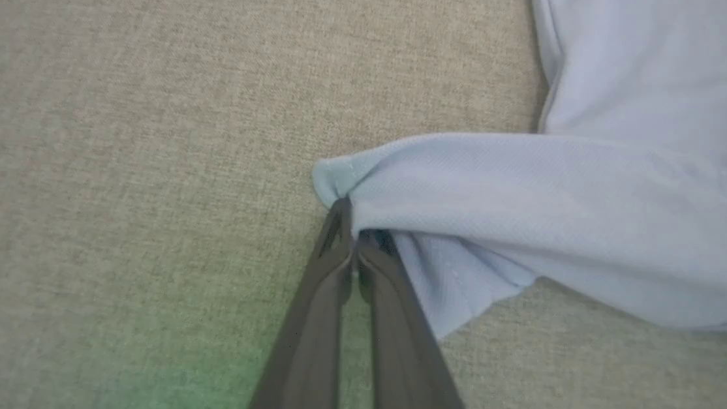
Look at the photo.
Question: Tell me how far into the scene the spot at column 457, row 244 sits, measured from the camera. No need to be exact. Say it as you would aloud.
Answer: one hundred one millimetres

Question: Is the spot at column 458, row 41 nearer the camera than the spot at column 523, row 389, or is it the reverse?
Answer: the spot at column 523, row 389

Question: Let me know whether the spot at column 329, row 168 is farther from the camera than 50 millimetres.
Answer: yes

